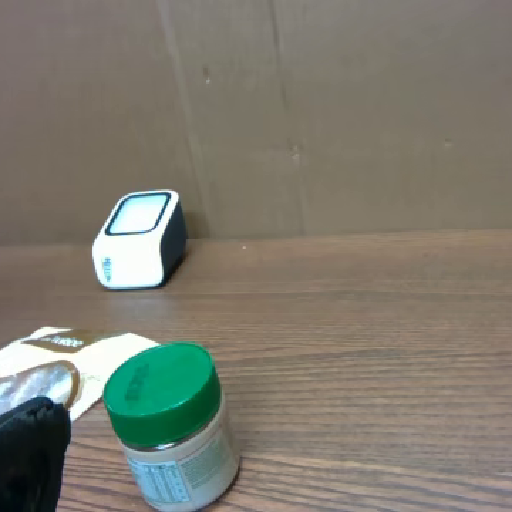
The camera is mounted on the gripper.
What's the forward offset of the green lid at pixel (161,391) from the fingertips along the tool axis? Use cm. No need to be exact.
Roughly 13cm.
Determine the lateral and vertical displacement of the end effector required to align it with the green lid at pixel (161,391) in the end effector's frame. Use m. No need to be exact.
0.08m left; 0.11m down.
